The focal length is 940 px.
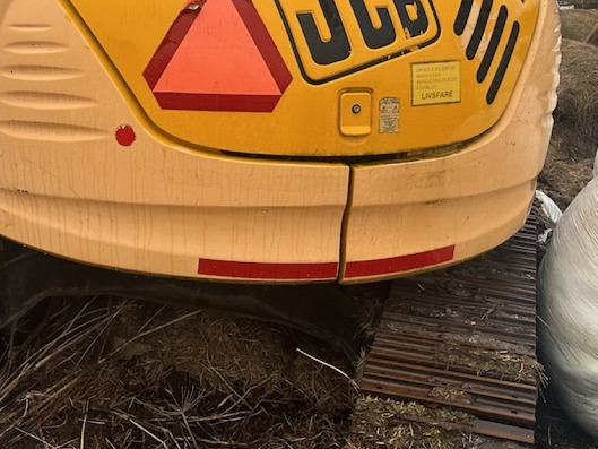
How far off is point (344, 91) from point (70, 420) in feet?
4.94

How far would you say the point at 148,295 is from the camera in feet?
10.5

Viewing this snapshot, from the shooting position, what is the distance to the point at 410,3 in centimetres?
244

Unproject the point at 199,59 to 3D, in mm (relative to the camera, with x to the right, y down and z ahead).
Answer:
(-249, -413, 2308)

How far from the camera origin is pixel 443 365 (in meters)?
2.50

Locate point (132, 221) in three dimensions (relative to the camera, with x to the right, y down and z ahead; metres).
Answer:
(-0.44, -0.01, 2.45)

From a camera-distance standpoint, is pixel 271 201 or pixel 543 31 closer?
pixel 271 201

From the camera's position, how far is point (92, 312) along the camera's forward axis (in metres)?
3.39

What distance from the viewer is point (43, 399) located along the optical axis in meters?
3.16

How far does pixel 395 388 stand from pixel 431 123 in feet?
2.24

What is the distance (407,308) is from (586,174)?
161 inches

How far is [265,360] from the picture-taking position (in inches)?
127

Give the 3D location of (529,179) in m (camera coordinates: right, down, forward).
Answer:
(0.72, -0.15, 2.95)

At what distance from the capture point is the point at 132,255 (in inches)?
97.6

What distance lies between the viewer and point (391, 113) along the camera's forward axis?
2428 mm

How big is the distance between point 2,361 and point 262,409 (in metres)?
0.94

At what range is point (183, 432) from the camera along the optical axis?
307 centimetres

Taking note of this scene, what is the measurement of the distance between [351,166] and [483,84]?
0.47m

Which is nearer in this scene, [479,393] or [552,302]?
[479,393]

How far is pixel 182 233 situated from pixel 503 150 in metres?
0.95

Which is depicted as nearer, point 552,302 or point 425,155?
point 425,155
